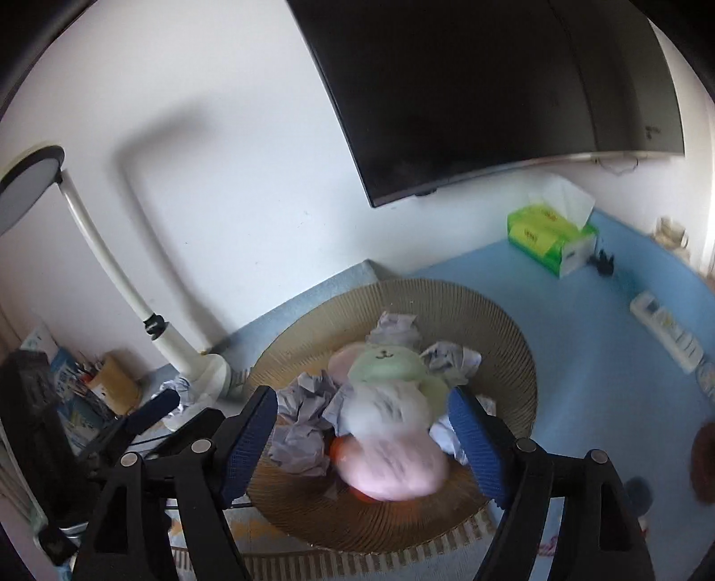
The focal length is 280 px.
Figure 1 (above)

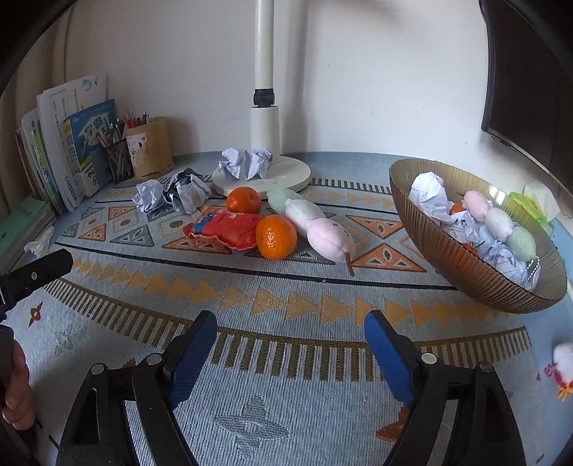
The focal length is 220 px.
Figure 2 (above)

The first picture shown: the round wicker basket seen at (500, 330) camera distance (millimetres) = 208
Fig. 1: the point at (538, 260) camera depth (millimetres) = 342
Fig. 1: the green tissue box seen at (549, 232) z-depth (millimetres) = 307
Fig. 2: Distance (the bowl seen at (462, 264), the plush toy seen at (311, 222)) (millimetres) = 126
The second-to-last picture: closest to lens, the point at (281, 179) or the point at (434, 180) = point at (434, 180)
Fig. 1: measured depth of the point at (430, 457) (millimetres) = 156
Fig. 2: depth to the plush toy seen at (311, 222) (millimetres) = 183
